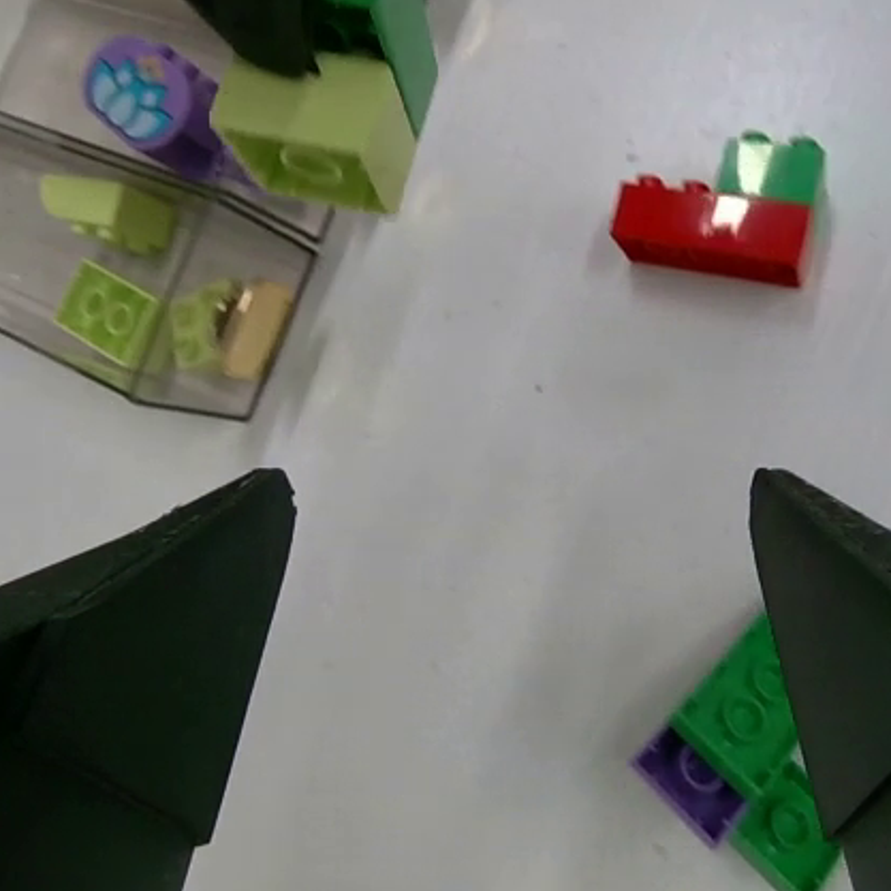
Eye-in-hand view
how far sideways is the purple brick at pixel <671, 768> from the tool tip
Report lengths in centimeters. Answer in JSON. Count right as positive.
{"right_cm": 4.2}

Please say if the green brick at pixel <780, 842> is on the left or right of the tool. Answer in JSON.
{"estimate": "right"}

